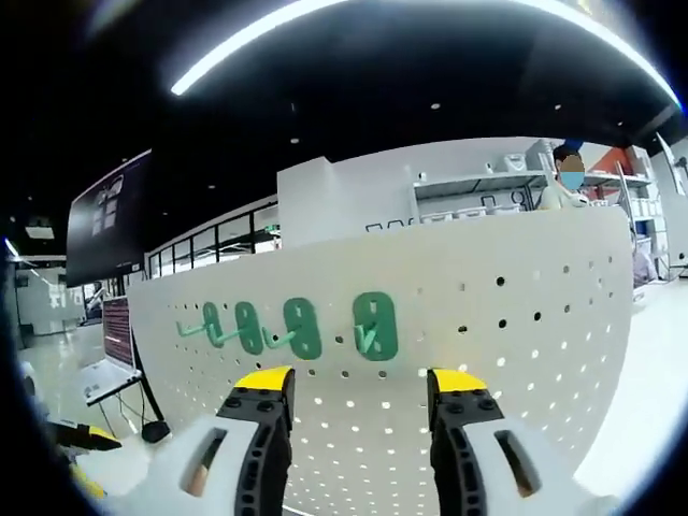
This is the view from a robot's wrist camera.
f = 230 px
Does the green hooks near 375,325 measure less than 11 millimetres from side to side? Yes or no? no
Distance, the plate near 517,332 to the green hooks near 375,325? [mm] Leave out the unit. 91
